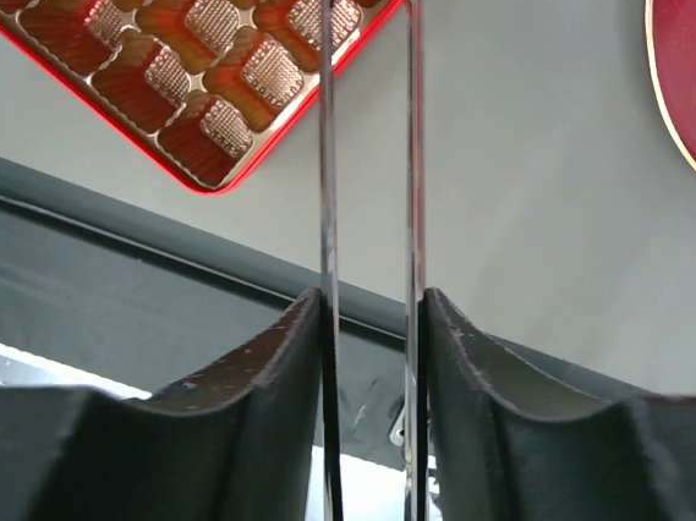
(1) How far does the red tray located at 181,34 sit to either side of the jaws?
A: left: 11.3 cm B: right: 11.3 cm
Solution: A
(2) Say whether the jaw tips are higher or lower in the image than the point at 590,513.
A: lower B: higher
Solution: B
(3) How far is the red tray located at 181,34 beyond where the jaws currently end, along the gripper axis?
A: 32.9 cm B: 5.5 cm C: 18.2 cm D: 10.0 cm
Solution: C
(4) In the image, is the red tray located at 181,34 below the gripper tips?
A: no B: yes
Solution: A
